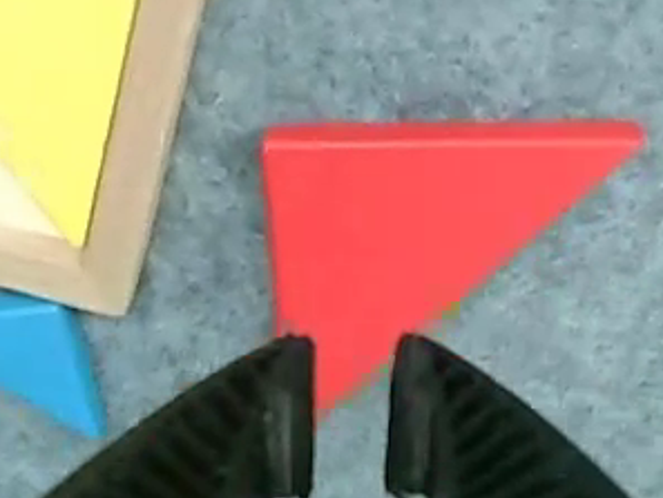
When the red triangle @ (x=409, y=226) and the point at (x=52, y=452) are compared by camera distance, the farther is the point at (x=52, y=452).
A straight line from the point at (x=300, y=41) to the red triangle @ (x=409, y=226) would be 3.9cm long.
A string stretched from the point at (x=52, y=452) to the point at (x=106, y=298) would measure 5.2cm.
The range from the camera to the point at (x=41, y=336) is 20.4cm.
The distance between the lens and the point at (x=527, y=155) is 17.6cm.
